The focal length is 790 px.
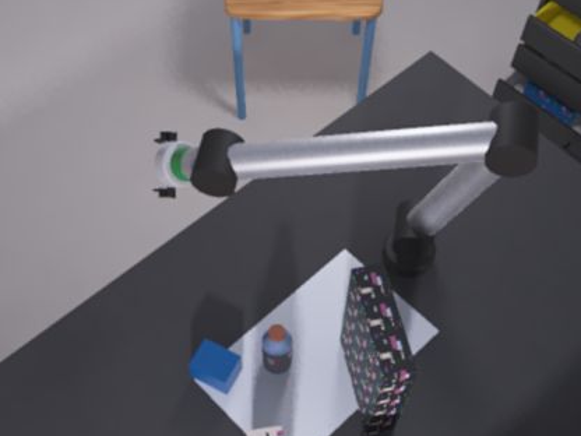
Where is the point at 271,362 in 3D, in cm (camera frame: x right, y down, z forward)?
(-3.5, 26.7, 143.4)

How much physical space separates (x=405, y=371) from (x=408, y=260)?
42.5 cm

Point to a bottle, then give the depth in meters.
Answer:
(277, 350), 1.394 meters

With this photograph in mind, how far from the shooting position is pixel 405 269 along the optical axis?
1.567m

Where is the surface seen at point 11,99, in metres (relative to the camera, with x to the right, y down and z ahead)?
(-0.929, -0.392, 2.643)

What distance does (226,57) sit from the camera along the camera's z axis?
2749mm

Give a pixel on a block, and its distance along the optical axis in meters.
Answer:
(215,366), 1.418 meters

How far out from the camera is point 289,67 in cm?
272.7

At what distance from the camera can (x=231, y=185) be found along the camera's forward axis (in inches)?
52.45

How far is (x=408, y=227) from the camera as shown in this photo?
1.496m

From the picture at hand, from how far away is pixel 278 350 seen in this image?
1.395m

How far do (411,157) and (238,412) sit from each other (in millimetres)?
565

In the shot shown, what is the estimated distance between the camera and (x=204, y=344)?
144.2 centimetres

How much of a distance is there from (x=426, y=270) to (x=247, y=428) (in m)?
0.481

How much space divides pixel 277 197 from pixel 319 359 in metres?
0.383

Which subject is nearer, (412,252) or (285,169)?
(285,169)

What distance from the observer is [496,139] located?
1.239 m
